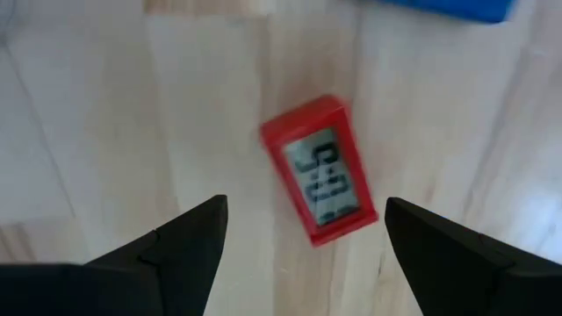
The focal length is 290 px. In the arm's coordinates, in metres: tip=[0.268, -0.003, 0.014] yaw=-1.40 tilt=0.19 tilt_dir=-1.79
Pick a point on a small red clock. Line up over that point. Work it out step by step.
Small red clock: at (307, 136)
Going straight down, the gripper lands at: (297, 185)
Gap right in the picture ≈ 0.003 m
Gap up in the picture ≈ 0.023 m
Picture right, in the arm's axes = (cos(yaw), sin(yaw)) = (cos(-1.40), sin(-1.40)) = (0.170, -0.985)
Picture up, in the arm's axes = (-sin(yaw), cos(yaw)) = (0.985, 0.170)
Move = gap right · picture right + gap up · picture up = 0.003 · (0.170, -0.985) + 0.023 · (0.985, 0.170) = (0.023, 0.001) m
Target = tip + move = (0.268, -0.003) + (0.023, 0.001) = (0.291, -0.002) m
Distance to move = √(0.023² + 0.001²) = 0.023 m
Lined up already (within 0.02 m)? 0.023 ≥ 0.02, so no
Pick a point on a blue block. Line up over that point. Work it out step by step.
Blue block: at (493, 13)
Going straight down, the gripper lands at: (297, 185)
Gap right in the picture ≈ 0.069 m
Gap up in the picture ≈ 0.068 m
Picture right, in the arm's axes = (cos(yaw), sin(yaw)) = (cos(-1.40), sin(-1.40)) = (0.170, -0.985)
Picture up, in the arm's axes = (-sin(yaw), cos(yaw)) = (0.985, 0.170)
Move = gap right · picture right + gap up · picture up = 0.069 · (0.170, -0.985) + 0.068 · (0.985, 0.170) = (0.079, -0.056) m
Target = tip + move = (0.268, -0.003) + (0.079, -0.056) = (0.347, -0.059) m
Distance to move = √(0.079² + (-0.056)²) = 0.097 m
Lined up already (within 0.02 m)? 0.097 ≥ 0.02, so no
